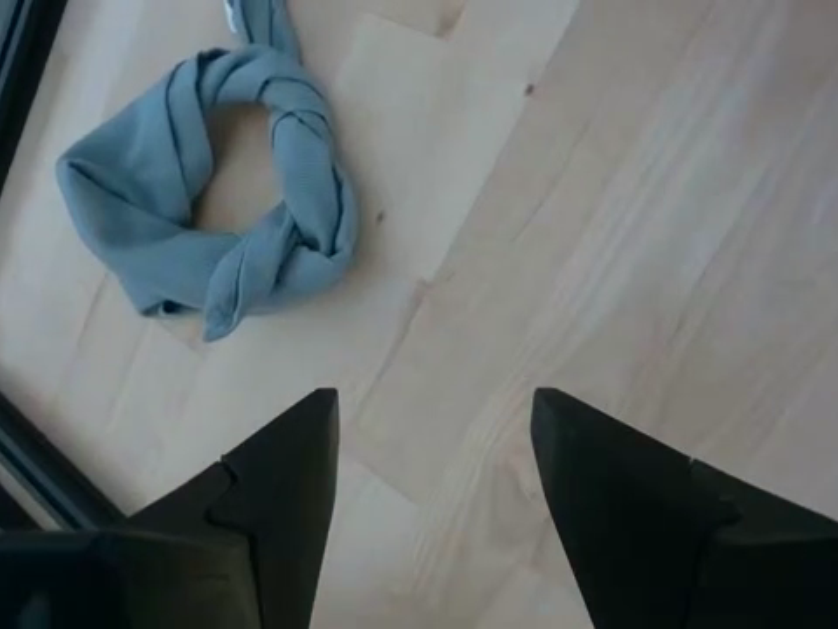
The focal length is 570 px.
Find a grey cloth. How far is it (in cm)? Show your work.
Position in the image: (137, 166)
Edges: (81, 236), (328, 120)
Size in the image = sqrt((328 - 81)^2 + (236 - 120)^2) = 273 px
Physical size: about 12.8 cm
Depth = focal length * physical size / size in the image = 570 * 12.8 / 273 = 26.7 cm
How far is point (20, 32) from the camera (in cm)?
34.5
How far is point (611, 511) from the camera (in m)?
0.08
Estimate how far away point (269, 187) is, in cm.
28.8
